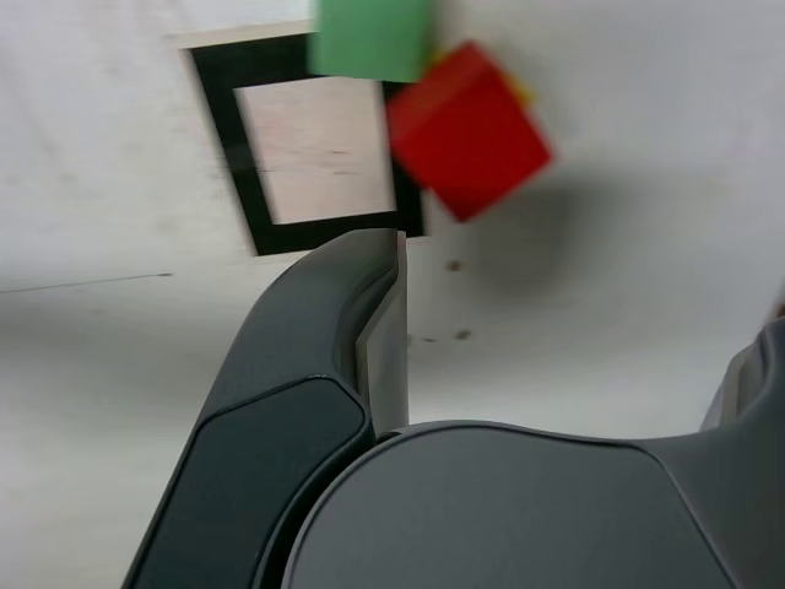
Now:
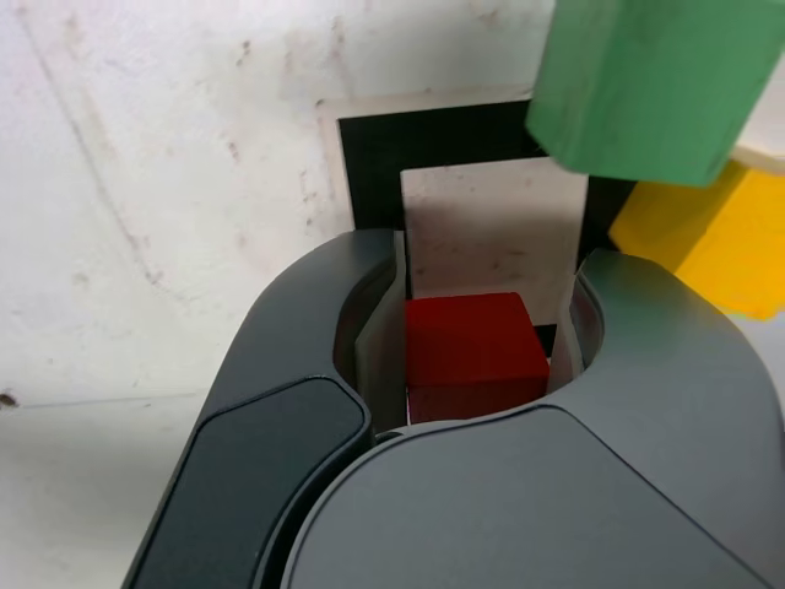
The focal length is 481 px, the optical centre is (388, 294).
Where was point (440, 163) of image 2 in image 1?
[266, 82]
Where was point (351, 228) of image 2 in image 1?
[211, 136]
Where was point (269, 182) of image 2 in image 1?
[142, 99]
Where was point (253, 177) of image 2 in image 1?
[130, 96]
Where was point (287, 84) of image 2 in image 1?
[141, 22]
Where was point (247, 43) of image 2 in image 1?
out of view
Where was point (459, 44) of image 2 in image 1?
out of view
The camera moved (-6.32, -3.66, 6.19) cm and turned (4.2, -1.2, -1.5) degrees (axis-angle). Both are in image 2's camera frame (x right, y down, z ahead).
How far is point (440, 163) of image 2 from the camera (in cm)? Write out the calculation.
In image 1: (266, 82)
Lens distortion: small
Without the rotation = (266, 82) rotated by (-4.2, 1.2, 1.5) degrees = (285, 121)
Parallax in x = 285 − 440 = -155 px
Pixels from centre = 285 − 388 = -103 px
Depth = (focal length × move right − pixels from centre × move ahead) / parallax = (481 × (-6.32) − (-103) × 6.19) / (-155) = (-3039.92 − (-637.57)) / (-155) = -2402.35 / (-155) = 15.5 cm
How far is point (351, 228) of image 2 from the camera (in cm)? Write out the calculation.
In image 1: (211, 136)
Lens distortion: small
Without the rotation = (211, 136) rotated by (-4.2, 1.2, 1.5) degrees = (230, 171)
Parallax in x = 230 − 351 = -121 px
Pixels from centre = 230 − 388 = -158 px
Depth = (focal length × move right − pixels from centre × move ahead) / parallax = (481 × (-6.32) − (-158) × 6.19) / (-121) = (-3039.92 − (-978.02)) / (-121) = -2061.9 / (-121) = 17.0 cm
